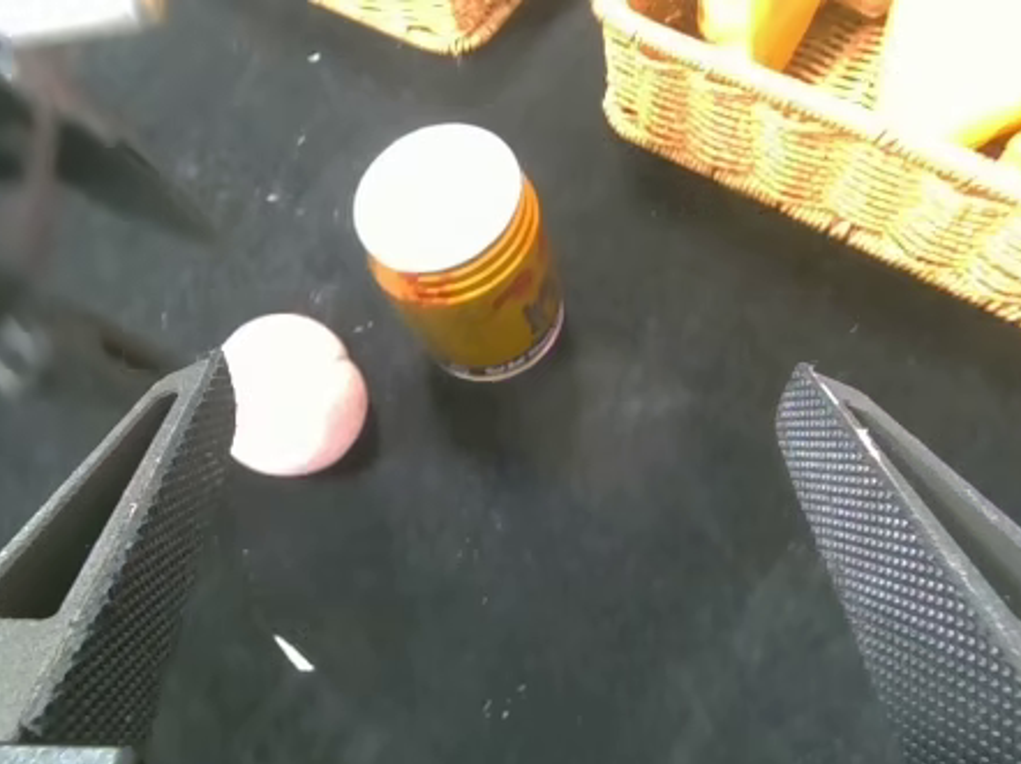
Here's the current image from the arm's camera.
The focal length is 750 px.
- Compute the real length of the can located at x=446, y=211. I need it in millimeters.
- ~105 mm.
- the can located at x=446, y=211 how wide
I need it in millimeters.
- ~60 mm.
